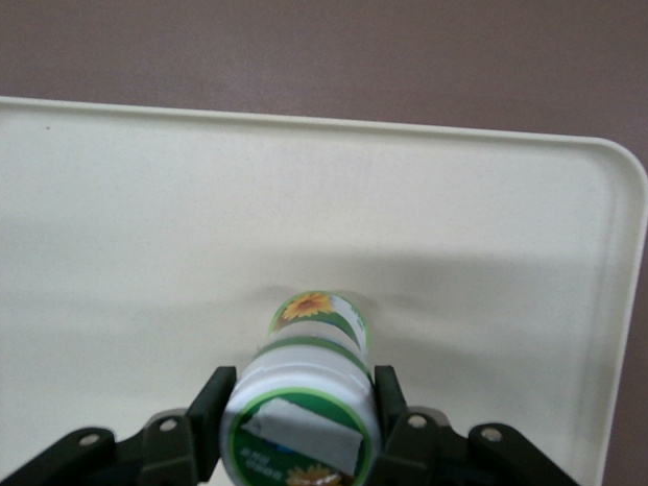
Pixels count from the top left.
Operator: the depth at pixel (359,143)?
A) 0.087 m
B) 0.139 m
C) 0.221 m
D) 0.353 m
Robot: C
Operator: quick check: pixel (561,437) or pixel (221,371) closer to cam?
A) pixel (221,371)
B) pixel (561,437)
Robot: A
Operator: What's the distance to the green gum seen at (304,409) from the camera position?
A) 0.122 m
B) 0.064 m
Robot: A
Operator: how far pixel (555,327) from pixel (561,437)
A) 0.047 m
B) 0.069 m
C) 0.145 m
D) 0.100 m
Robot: B
